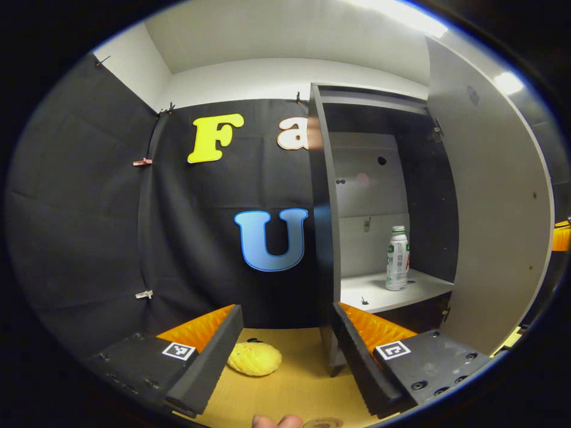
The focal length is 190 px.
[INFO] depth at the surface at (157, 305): 0.660m
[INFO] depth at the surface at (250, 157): 0.807m
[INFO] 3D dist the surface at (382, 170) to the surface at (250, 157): 0.565m
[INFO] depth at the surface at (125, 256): 0.560m
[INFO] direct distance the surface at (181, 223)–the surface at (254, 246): 0.348m
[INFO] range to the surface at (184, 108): 0.794m
